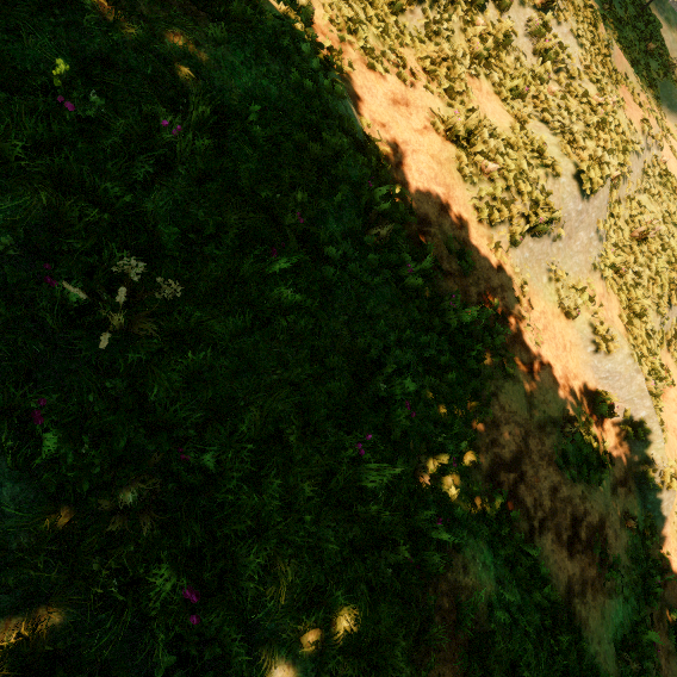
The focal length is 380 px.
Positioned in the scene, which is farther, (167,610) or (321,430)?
(321,430)

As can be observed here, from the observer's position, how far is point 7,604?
2.32m

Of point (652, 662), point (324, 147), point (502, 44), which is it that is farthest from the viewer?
point (502, 44)

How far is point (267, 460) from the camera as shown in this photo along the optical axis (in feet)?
9.64

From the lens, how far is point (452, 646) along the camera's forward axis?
368cm

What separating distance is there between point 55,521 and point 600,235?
12048 mm

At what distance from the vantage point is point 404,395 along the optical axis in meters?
4.50

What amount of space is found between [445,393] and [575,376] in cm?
534

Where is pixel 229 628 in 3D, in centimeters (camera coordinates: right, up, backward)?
(-72, -193, -256)

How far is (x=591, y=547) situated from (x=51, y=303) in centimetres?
875

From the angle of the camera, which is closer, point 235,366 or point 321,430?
point 235,366

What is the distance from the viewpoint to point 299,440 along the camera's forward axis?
301 centimetres

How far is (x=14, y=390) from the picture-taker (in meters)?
2.36

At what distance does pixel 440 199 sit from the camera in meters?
7.20

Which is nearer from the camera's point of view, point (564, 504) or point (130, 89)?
point (130, 89)

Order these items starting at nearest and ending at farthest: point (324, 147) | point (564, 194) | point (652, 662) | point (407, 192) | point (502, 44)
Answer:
point (324, 147) < point (407, 192) < point (652, 662) < point (564, 194) < point (502, 44)

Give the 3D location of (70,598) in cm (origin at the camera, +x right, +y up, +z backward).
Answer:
(-167, -163, -240)

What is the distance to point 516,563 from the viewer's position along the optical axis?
5.16 m

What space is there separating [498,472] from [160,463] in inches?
194

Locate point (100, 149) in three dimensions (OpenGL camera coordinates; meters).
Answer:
(-1.70, 1.35, -2.71)

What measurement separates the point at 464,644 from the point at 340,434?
8.48 feet

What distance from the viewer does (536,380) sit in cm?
742

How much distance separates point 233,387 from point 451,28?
1024cm
